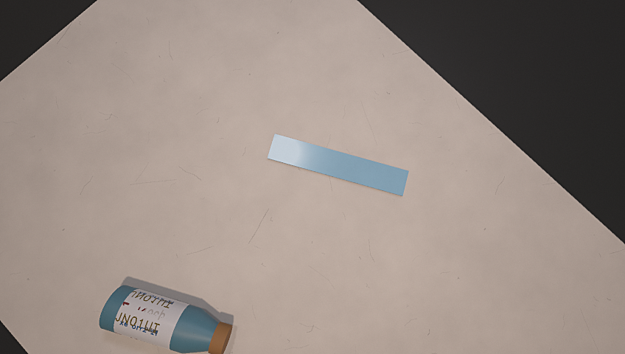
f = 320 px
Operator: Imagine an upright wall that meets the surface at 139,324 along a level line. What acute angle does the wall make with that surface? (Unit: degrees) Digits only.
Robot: 89
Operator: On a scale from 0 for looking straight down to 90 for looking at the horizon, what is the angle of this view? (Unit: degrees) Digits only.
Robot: 7
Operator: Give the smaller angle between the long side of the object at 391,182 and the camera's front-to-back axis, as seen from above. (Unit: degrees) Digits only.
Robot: 78
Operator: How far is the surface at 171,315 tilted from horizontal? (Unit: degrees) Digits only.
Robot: 41
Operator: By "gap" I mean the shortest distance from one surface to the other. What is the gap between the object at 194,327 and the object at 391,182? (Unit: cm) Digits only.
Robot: 18
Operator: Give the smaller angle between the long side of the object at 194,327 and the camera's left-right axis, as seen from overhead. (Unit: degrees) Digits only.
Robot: 16
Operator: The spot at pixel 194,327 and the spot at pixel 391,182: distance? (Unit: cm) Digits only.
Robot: 26
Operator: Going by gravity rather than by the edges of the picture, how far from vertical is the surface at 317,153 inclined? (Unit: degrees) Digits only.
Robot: 90
